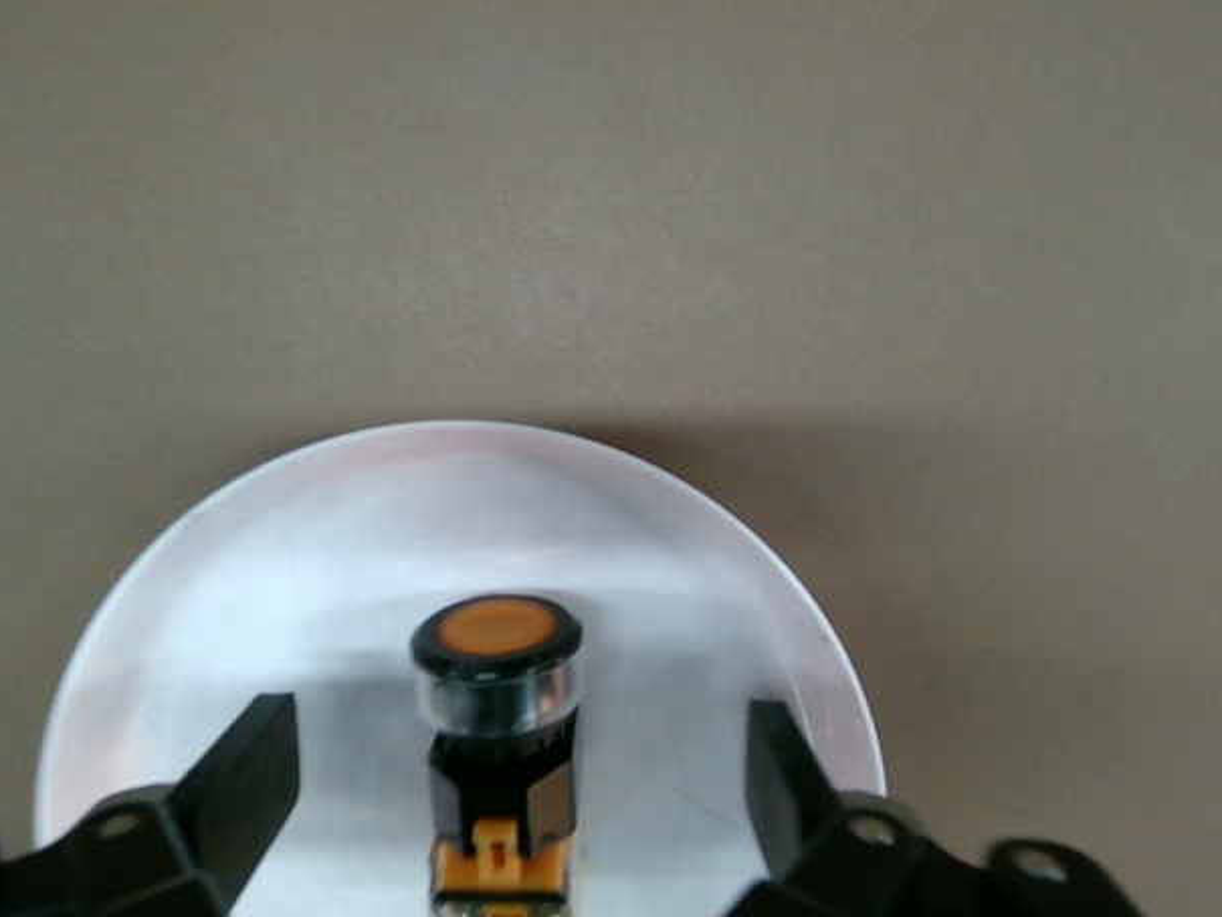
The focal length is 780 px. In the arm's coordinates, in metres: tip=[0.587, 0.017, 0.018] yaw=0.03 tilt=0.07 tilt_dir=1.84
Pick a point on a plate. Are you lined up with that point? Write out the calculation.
Plate: at (295, 582)
Going straight down, the gripper lands at: (529, 720)
Offset right in the image ≈ -0.054 m
Offset up in the image ≈ 0.026 m
Image right, in the arm's axes = (cos(yaw), sin(yaw)) = (cos(0.03), sin(0.03)) = (1.000, 0.030)
Image up, in the arm's axes = (-sin(yaw), cos(yaw)) = (-0.030, 1.000)
Move = offset right × image right + offset up × image up = -0.054 × (1.000, 0.030) + 0.026 × (-0.030, 1.000) = (-0.055, 0.024) m
Goal = tip + move = (0.587, 0.017) + (-0.055, 0.024) = (0.532, 0.041) m
Length of the move = √((-0.055)² + 0.024²) = 0.060 m
Lined up (within 0.02 m)? 0.060 ≥ 0.02, so no
